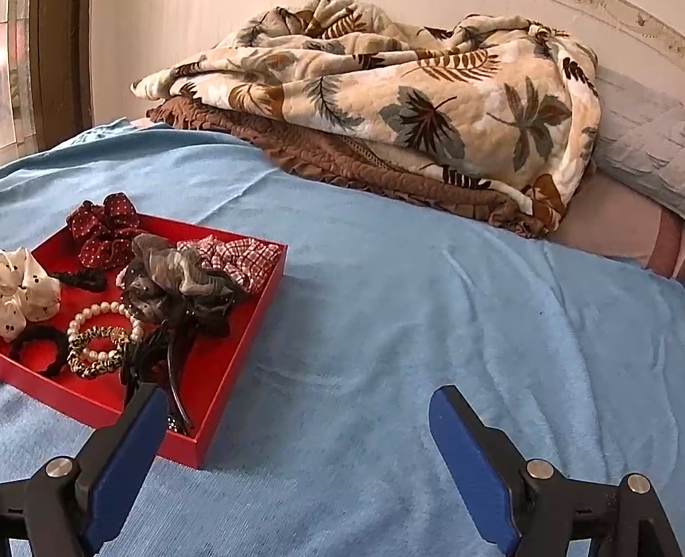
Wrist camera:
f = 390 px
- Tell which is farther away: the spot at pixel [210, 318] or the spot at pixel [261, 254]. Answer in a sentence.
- The spot at pixel [261, 254] is further away.
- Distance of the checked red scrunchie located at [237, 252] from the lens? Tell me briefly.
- Somewhere near 13.6 inches.
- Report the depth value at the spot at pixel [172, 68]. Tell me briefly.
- 28.6 inches or so.
